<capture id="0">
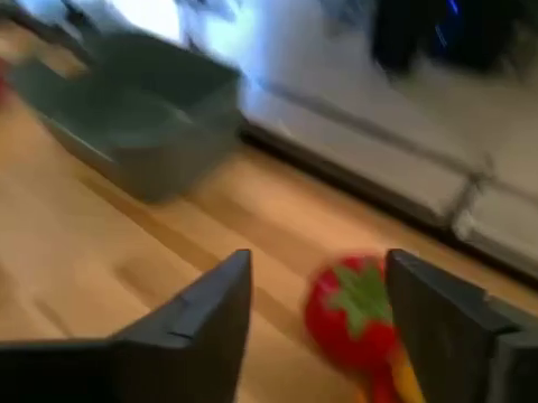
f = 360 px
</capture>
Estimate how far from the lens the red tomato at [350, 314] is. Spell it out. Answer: twenty centimetres
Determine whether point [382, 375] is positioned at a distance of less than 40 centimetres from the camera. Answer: yes
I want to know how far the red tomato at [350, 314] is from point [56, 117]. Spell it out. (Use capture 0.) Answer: thirty-seven centimetres
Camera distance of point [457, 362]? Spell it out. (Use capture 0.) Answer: seven centimetres
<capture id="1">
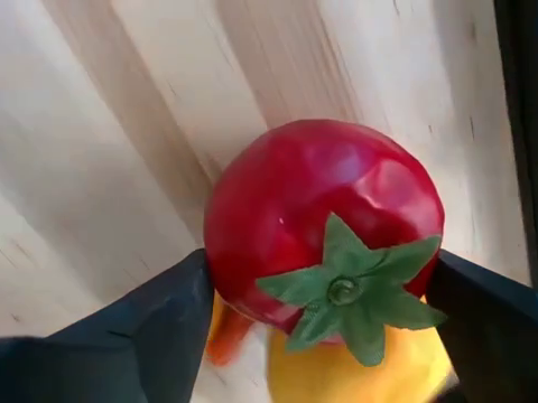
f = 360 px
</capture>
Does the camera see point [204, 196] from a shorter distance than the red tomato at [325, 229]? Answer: no
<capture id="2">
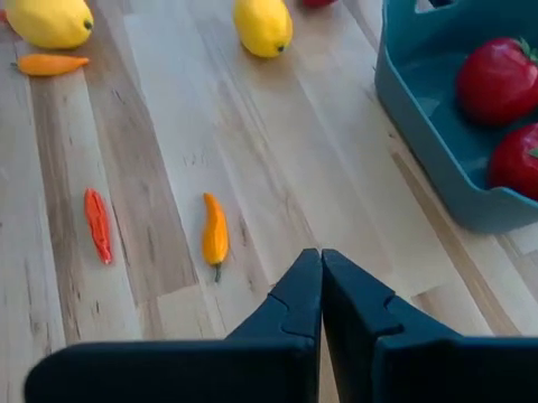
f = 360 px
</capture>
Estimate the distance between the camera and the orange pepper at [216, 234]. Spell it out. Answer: twenty-six centimetres
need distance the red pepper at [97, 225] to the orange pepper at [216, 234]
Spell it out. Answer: eight centimetres
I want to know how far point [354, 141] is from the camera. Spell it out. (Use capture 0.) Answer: forty-one centimetres
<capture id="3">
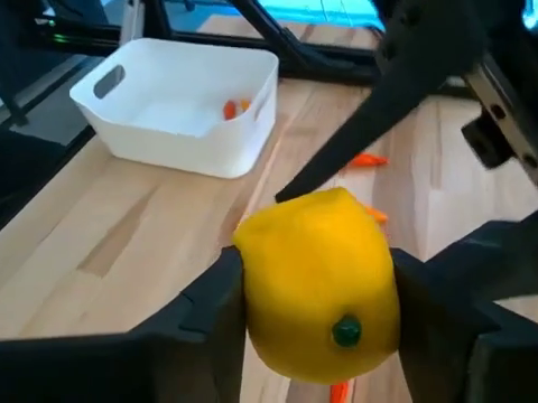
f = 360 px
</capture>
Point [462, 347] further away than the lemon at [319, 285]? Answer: no
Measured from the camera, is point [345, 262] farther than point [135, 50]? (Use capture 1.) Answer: no
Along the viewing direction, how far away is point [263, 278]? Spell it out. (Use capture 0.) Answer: twenty-eight centimetres
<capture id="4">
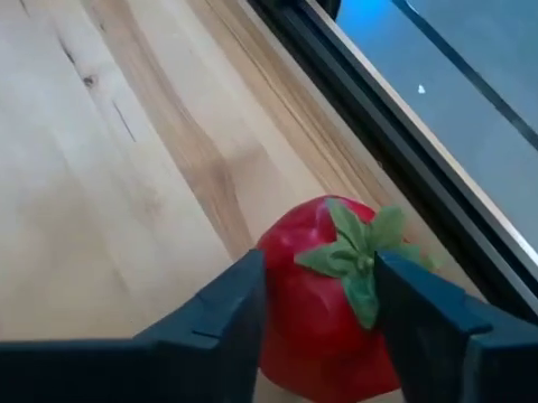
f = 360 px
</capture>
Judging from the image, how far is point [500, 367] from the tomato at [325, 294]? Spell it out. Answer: five centimetres
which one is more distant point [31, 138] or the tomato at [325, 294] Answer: point [31, 138]
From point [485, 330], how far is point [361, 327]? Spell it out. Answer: four centimetres
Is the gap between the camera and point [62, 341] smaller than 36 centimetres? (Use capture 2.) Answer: yes
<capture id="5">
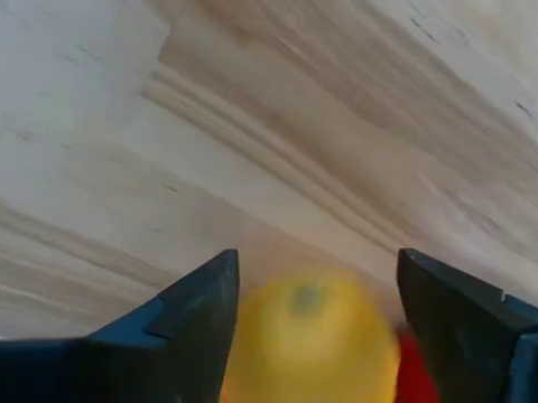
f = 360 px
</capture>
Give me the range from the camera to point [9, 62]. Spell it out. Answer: ten centimetres
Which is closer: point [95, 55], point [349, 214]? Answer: point [95, 55]
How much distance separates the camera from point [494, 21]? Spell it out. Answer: eleven centimetres
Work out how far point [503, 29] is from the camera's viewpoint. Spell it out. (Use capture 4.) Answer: one hundred seventy-four centimetres
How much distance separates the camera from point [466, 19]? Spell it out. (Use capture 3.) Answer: ten centimetres
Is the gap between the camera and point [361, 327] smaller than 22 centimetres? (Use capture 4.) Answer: yes
